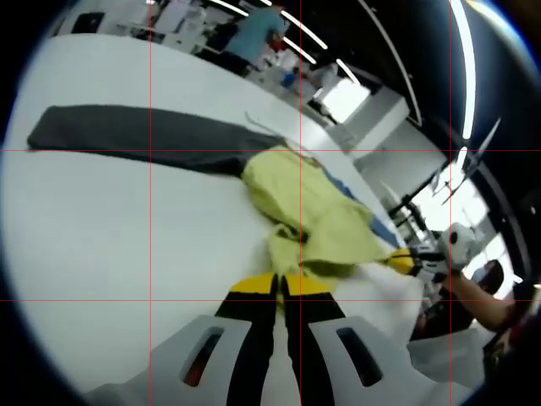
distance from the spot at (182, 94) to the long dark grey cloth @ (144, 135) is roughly 183 mm
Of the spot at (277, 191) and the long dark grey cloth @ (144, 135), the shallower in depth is the long dark grey cloth @ (144, 135).
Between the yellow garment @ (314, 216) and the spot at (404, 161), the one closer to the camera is the yellow garment @ (314, 216).
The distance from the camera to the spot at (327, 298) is 77 mm.
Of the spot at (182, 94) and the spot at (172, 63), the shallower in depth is the spot at (182, 94).
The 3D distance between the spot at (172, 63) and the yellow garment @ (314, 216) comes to 600 mm.
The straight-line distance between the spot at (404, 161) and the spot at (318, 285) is 4863 mm.
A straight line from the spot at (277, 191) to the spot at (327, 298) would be 168 mm long.
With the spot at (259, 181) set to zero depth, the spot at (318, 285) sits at -127 mm.
